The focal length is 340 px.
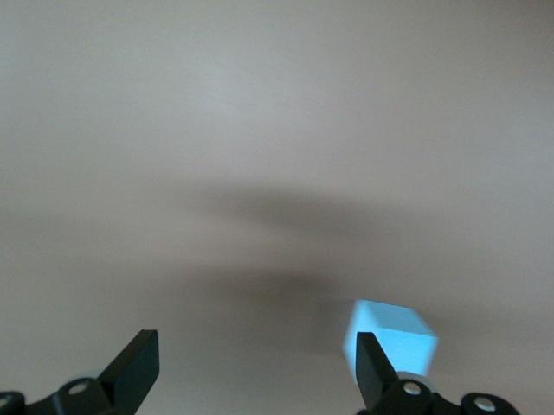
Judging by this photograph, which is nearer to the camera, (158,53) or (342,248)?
(158,53)

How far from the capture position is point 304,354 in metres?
0.373

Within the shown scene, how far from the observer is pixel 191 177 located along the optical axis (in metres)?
0.329

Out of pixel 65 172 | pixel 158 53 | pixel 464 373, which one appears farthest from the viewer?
pixel 464 373

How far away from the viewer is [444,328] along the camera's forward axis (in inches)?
14.57

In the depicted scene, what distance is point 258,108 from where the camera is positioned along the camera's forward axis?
12.49 inches

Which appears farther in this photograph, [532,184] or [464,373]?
[464,373]

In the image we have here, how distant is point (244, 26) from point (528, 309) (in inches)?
16.49

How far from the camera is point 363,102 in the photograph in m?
0.318

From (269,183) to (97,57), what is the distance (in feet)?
0.642

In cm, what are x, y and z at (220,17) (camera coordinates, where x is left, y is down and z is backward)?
(5.3, -17.4, -30.0)

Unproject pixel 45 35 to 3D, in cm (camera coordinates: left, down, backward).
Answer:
(21.1, -15.8, -29.9)

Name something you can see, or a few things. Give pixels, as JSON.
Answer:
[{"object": "blue block", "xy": [389, 345]}]

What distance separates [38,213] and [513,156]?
0.479 m

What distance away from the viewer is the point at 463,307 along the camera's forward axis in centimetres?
36.5

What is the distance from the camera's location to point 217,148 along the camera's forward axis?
1.064 ft

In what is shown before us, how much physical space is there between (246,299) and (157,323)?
101 mm

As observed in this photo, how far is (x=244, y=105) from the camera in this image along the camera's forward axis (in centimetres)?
31.7
